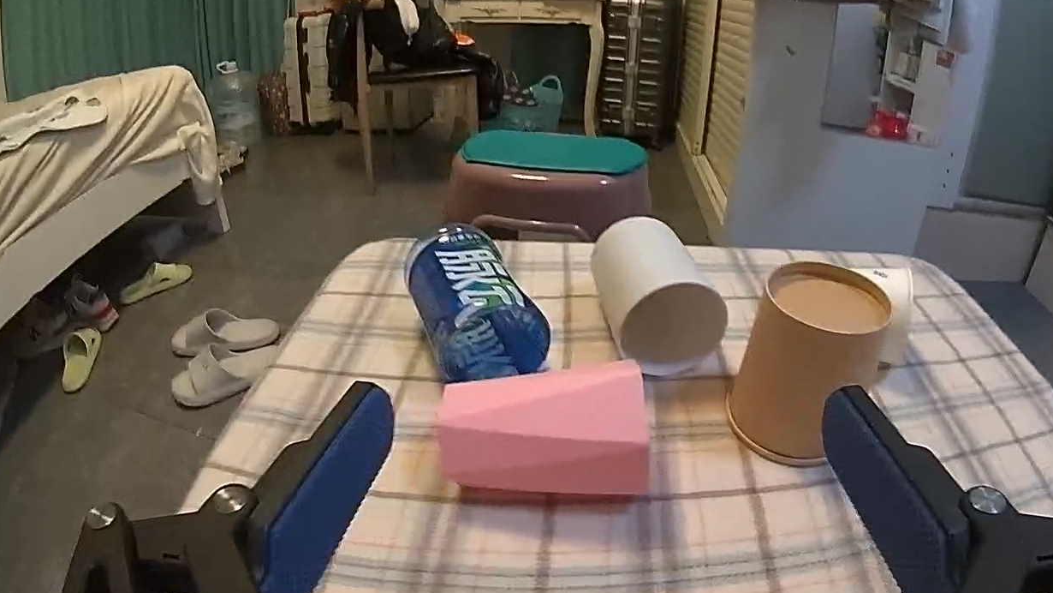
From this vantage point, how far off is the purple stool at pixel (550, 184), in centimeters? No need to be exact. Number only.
78

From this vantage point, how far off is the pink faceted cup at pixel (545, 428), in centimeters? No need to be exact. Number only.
22

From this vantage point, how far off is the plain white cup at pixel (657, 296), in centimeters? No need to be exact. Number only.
30

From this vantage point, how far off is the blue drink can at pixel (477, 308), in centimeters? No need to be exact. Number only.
27

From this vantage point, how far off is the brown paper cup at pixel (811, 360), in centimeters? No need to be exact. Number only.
24

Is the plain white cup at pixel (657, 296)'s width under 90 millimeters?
yes

